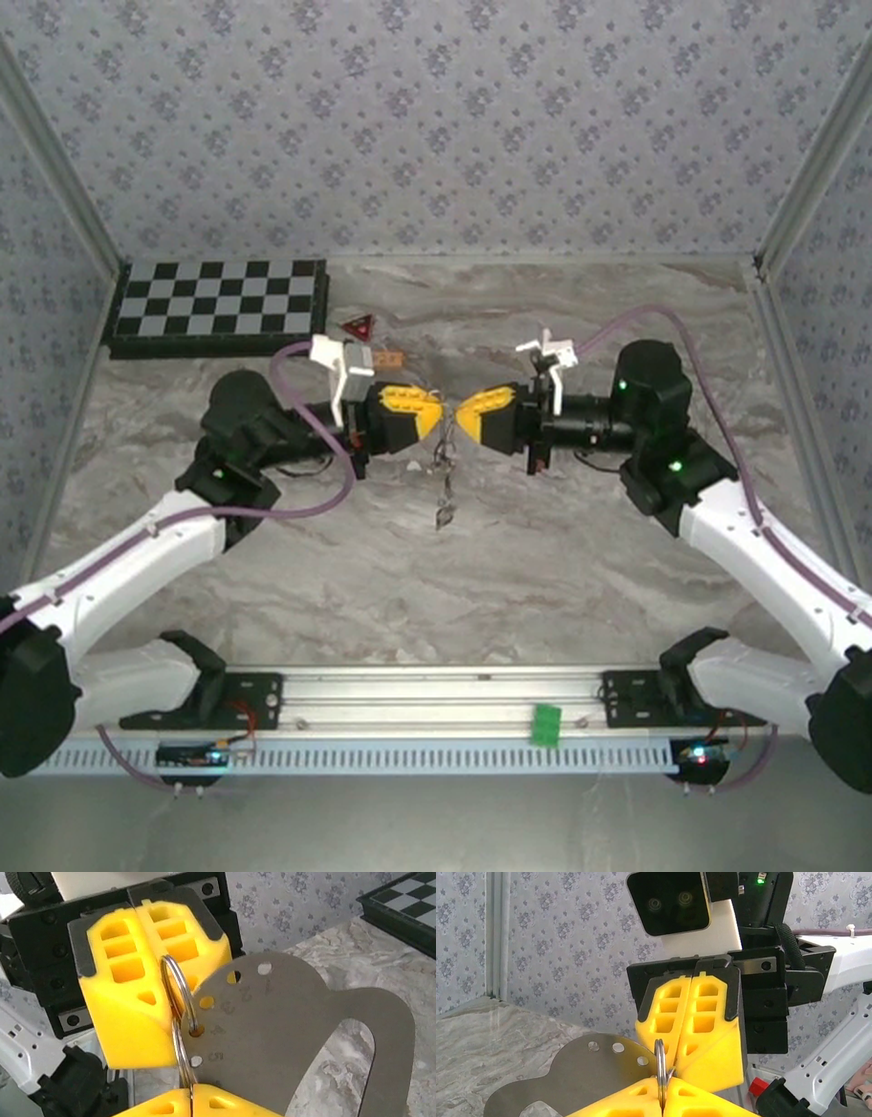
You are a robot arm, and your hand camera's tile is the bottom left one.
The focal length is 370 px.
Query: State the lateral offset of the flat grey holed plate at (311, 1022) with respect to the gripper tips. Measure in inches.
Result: Right 1.3 in
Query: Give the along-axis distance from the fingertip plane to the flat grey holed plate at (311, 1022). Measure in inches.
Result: 0.7 in
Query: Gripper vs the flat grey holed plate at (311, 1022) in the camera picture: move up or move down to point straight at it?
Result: Up
